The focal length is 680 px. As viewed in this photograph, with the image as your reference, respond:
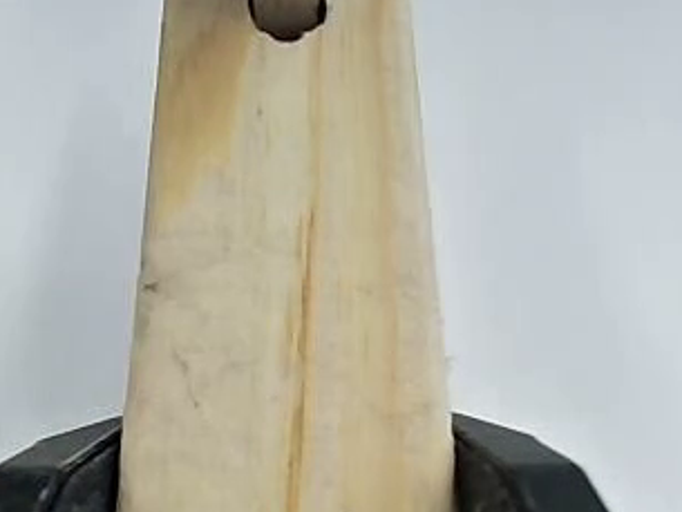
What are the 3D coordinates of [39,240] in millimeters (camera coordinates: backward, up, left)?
(-218, 5, 97)

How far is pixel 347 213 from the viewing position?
3.92 inches

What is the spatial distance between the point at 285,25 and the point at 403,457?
0.235ft

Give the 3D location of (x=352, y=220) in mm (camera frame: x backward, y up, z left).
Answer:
(-99, 5, -1)

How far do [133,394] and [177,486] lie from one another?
1.4 centimetres

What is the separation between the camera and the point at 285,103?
10.9 centimetres

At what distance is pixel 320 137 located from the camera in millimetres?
106

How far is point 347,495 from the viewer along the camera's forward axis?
0.08 meters

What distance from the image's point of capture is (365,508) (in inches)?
2.98

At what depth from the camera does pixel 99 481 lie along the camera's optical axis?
73 millimetres

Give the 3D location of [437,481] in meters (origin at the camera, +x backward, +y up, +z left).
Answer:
(-0.079, -0.027, -0.012)

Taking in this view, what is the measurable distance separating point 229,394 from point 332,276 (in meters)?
0.02

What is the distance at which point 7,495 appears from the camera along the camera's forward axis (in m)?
0.06

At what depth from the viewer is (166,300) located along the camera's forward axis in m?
0.09

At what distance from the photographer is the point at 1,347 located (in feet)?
0.61

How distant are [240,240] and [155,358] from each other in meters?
0.02

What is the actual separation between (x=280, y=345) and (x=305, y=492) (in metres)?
0.02
